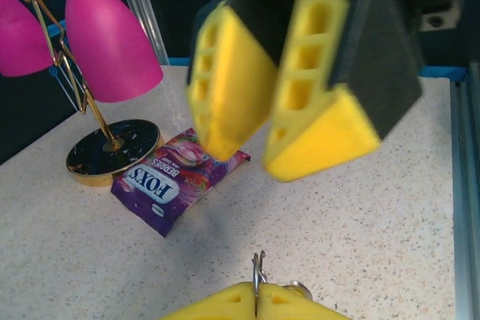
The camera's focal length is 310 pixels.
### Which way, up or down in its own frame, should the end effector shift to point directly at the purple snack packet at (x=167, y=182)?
down

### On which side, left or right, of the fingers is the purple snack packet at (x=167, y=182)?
left

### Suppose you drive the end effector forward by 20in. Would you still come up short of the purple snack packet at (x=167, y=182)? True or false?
false

